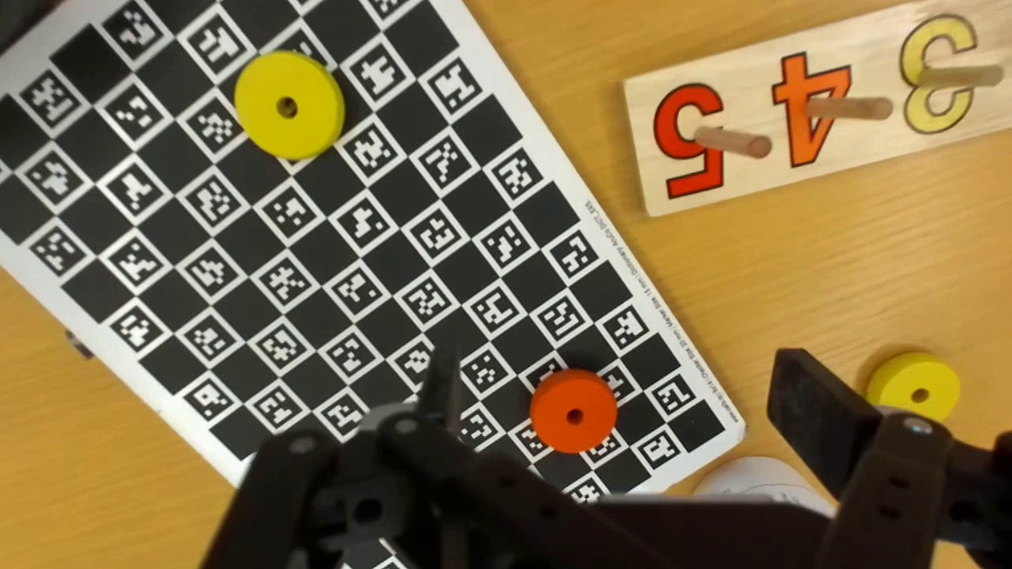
The physical width of the orange disc comes out to 3.7 cm.
The checked board sits 23.1 cm from the camera.
The distance from the camera to the orange disc is 24.2 cm.
